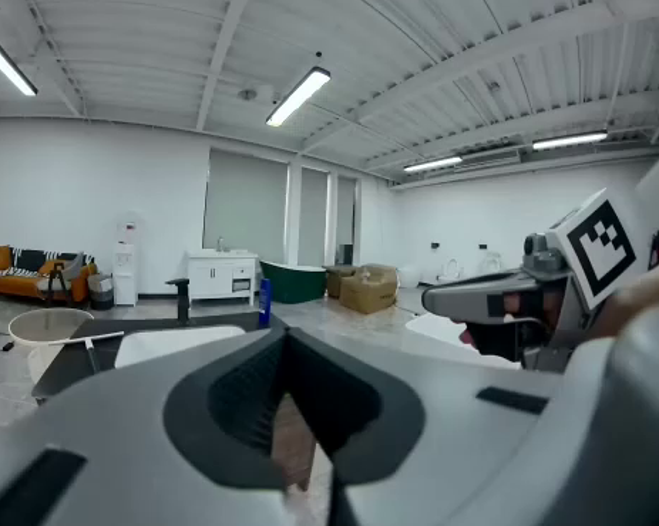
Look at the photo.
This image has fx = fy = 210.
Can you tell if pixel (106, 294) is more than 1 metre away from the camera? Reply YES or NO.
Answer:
YES
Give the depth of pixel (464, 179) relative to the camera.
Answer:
4.32 metres
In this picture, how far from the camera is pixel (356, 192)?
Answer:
4.73 metres
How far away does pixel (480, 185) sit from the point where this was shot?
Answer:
4.11 metres
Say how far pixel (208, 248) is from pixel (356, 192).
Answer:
3.35 metres
